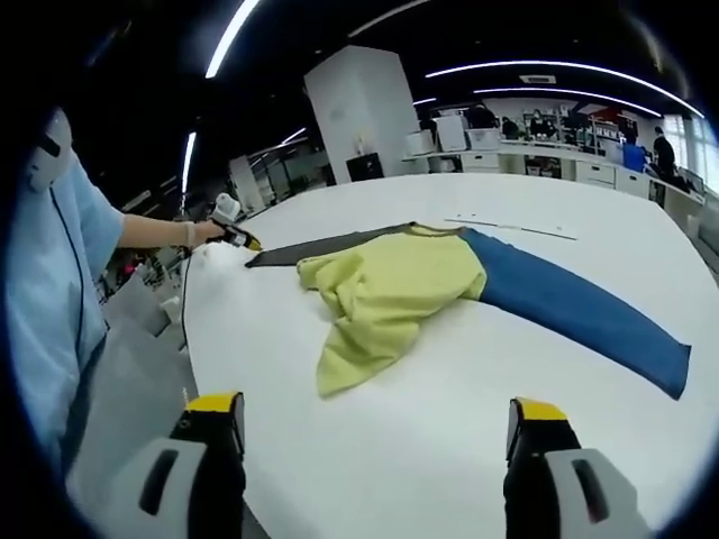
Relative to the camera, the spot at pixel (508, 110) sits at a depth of 388.0 centimeters.
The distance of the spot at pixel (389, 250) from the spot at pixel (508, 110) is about 646.0 centimeters.
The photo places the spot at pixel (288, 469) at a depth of 14.5 centimeters.
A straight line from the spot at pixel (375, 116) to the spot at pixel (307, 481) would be 305.3 centimeters long.
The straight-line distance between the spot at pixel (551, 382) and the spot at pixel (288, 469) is 23.3 centimeters.
